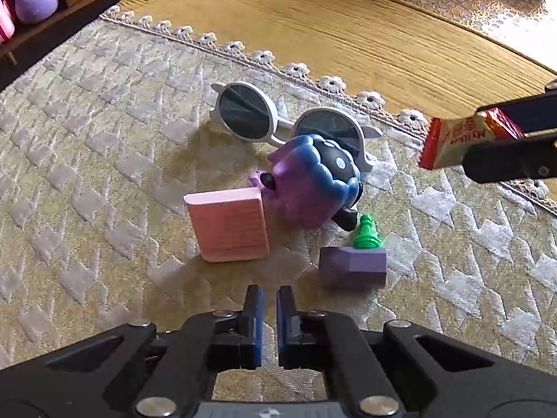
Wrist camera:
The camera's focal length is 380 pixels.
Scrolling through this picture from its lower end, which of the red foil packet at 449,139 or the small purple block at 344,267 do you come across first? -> the small purple block
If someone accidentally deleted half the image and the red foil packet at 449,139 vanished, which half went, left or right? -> right
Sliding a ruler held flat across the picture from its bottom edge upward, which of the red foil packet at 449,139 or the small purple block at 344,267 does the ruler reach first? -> the small purple block
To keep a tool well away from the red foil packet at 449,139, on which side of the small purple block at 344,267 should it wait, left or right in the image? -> left
